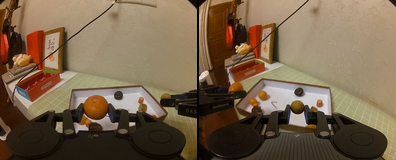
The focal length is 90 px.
Distance of the white tray seen at [330, 98] from the lens?
1) 0.036 meters
2) 0.157 meters
3) 0.075 meters
4) 0.329 meters
-> 4
depth from camera for point [341, 75]
1) 0.428 meters
2) 0.609 meters
-> 1
What is the depth value of point [226, 35]?
1) 0.885 meters
2) 0.466 meters
3) 0.245 meters
4) 0.129 meters
-> 1
What's the length of the vector from the white tray seen at [330, 98] to the brownish-yellow round fruit seen at [297, 107]?
1) 0.427 meters
2) 0.130 meters
3) 0.235 meters
-> 3
I'm trying to figure out if the brownish-yellow round fruit seen at [297, 107] or point [321, 31] is closer to the camera. Which?
1) point [321, 31]
2) the brownish-yellow round fruit seen at [297, 107]
-> 2
Which one is farther, camera-wise: point [273, 120] or point [228, 96]?
1) point [228, 96]
2) point [273, 120]
-> 1
In this image, is point [311, 108] over 0.1 meters away from the camera?
1) Yes
2) No
-> 1
